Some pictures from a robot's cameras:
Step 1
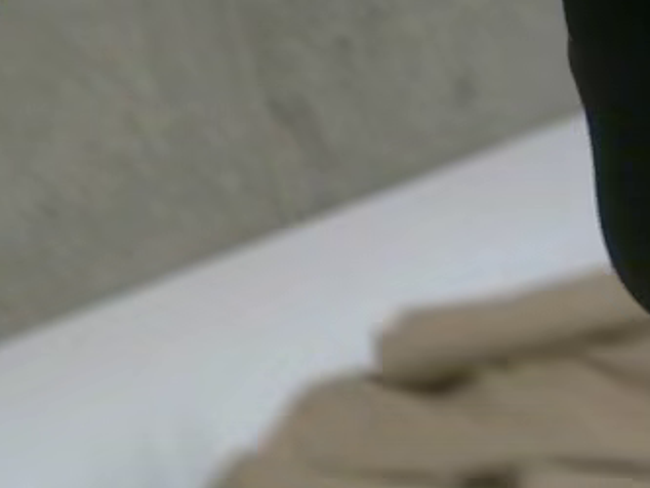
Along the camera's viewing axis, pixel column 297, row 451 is 475 mm out.
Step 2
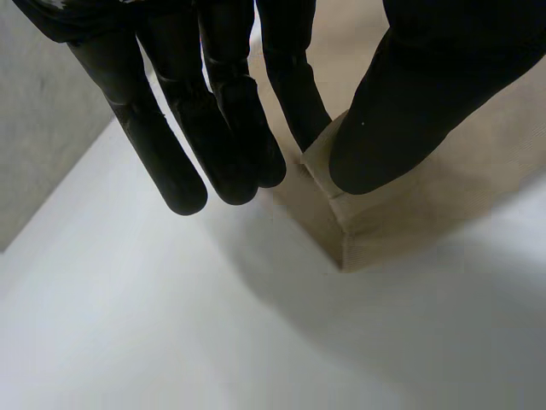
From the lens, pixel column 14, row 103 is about 460 mm away.
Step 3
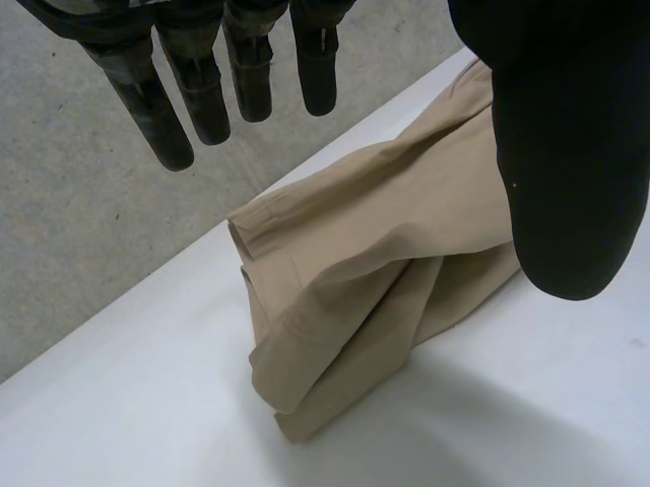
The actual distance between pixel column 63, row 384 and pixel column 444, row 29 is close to 912 mm.
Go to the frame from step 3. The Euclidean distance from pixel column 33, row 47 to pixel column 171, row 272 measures 348 mm.
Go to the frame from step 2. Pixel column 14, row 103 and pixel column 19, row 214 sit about 164 mm from each other.
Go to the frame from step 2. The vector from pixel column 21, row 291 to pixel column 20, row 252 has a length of 85 mm.
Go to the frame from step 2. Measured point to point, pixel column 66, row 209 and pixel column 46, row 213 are 51 mm apart.
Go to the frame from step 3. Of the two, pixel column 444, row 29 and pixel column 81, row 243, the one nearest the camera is pixel column 81, row 243.
